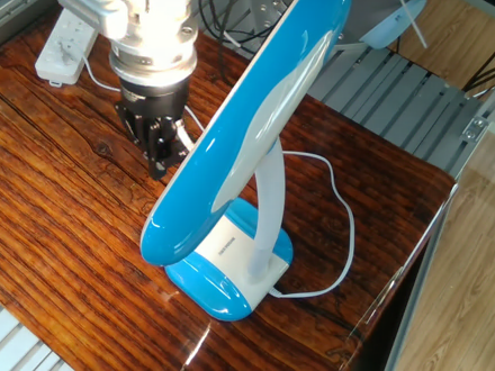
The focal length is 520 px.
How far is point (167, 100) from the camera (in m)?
0.529
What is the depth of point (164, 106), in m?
0.533
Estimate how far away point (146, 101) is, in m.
0.527
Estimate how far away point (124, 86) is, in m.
0.531
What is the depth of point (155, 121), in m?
0.567
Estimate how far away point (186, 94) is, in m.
0.546
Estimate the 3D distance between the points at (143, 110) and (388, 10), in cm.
52.2
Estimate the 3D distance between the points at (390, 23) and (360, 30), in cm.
5.7
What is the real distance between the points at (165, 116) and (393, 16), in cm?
49.8
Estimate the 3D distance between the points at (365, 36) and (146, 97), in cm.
52.8
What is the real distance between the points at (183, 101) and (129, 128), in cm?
10.1
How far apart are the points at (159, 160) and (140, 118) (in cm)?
5.9
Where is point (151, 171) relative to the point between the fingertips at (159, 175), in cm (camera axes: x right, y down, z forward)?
-0.8, -0.6, -1.5
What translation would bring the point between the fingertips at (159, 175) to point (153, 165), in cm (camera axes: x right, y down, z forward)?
-0.5, -1.3, -2.7
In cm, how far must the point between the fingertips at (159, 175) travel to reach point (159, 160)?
4.8
